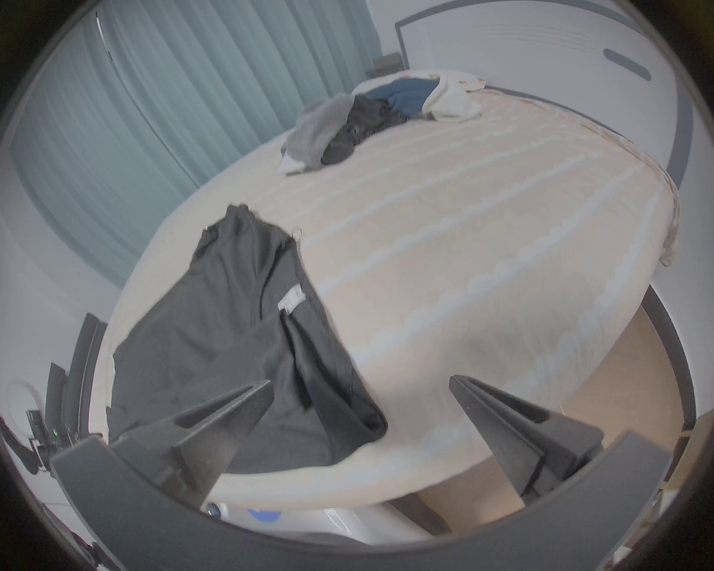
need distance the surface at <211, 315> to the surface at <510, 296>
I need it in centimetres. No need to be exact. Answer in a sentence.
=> Measured in 3D, the distance from the surface at <211, 315> to the surface at <510, 296> is 31 centimetres.
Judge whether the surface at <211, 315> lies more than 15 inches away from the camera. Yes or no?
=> No.
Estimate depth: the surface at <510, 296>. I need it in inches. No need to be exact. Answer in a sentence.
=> The estimated depth of the surface at <510, 296> from the camera is 5 inches.
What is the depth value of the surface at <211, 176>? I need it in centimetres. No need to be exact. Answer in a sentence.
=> From the viewpoint of this photo, the surface at <211, 176> is 112 centimetres away.
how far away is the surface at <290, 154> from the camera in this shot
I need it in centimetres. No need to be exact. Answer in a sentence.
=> From where the picture was taken, the surface at <290, 154> is about 33 centimetres away.
